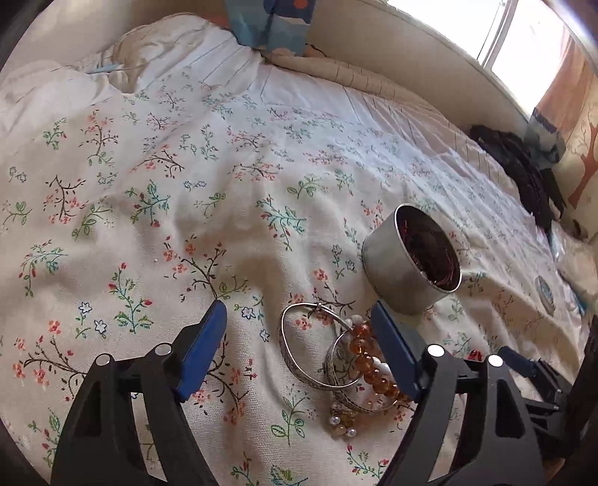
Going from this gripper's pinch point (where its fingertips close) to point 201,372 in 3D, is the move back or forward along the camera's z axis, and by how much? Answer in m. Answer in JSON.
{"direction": "back", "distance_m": 0.056}

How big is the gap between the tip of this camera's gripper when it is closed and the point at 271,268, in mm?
38

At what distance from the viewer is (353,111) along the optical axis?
1.669 ft

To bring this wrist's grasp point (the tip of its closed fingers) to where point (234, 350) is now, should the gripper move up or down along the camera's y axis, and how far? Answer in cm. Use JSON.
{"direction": "down", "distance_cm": 2.8}

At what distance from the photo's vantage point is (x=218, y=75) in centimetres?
41.5

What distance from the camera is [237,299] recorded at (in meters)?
0.151

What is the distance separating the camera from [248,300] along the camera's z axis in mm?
150

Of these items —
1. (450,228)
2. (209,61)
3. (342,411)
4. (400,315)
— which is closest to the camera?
(342,411)

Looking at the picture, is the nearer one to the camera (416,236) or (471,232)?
(416,236)

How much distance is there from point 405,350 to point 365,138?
43.2 cm

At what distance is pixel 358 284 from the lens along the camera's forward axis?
189 mm

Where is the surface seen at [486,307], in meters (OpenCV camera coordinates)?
(0.242, 0.081, 0.211)

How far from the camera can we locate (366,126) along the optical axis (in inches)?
18.57

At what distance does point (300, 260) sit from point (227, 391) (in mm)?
103

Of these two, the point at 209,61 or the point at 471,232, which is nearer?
the point at 471,232

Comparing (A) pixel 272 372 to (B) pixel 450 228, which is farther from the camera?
(B) pixel 450 228

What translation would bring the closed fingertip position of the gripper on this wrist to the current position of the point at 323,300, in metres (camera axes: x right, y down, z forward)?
(0.020, 0.006, 0.030)

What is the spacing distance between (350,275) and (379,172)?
0.649 feet

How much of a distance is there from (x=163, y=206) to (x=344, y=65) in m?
0.868

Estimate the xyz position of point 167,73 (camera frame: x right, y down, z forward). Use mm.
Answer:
(-256, -336, 308)

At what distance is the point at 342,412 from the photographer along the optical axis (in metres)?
0.119

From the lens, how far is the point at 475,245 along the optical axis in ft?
0.866

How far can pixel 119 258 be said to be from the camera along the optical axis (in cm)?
13.4

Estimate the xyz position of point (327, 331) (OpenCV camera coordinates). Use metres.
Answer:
(0.021, 0.059, 0.146)

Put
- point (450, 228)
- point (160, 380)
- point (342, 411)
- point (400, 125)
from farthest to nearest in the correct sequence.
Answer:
point (400, 125) > point (450, 228) > point (342, 411) > point (160, 380)

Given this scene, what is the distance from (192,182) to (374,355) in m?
0.226

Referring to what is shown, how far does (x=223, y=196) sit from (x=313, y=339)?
0.474 feet
